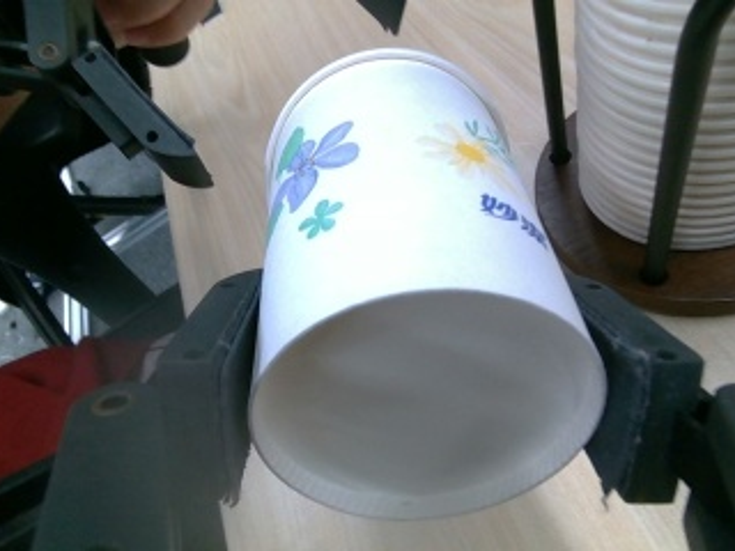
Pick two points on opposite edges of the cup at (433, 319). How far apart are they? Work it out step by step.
Actual size ≈ 8.6 cm
Edge pixels: (419, 517), (451, 66)
Size in the image = √((451 − 419)² + (517 − 66)²) = 452 px
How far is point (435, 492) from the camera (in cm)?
7.9
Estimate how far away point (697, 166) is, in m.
0.14
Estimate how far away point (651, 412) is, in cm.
6.5
